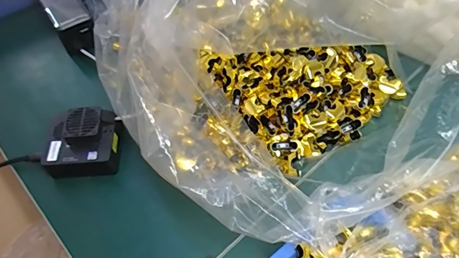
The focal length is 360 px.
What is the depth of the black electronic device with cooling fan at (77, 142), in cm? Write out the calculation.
Opposite edges: (40, 157), (120, 157)
True span ≈ 9.3 cm
Span in the image = 120 - 40 = 80 px
Distance = focal length · true span / span in the image = 360 · 9.3 / 80 = 41.9 cm
